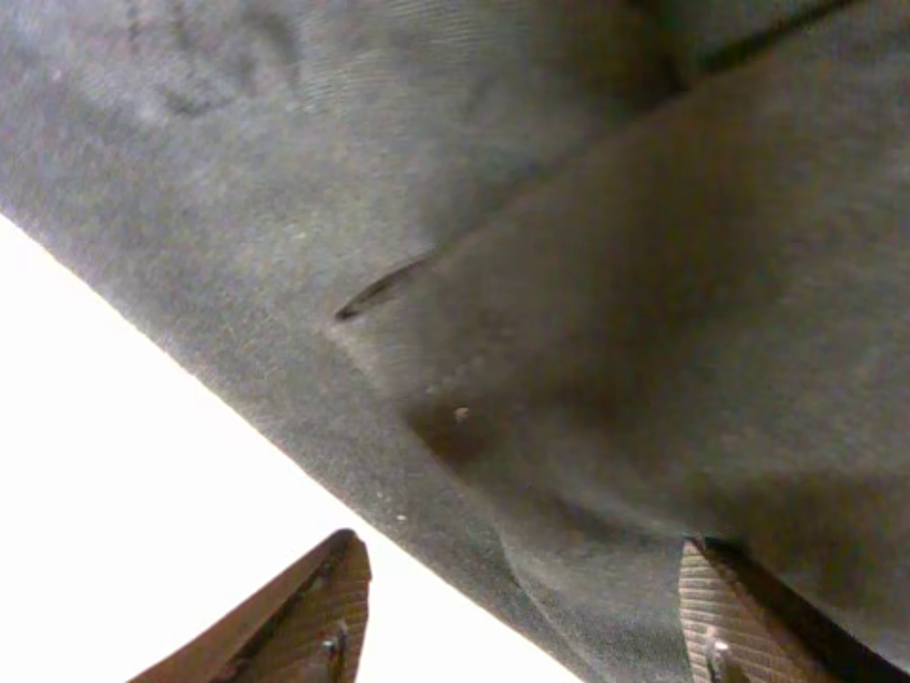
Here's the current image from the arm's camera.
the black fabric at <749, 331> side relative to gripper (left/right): right
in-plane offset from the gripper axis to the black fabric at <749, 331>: 4 centimetres right and 3 centimetres up
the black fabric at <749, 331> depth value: 10 centimetres
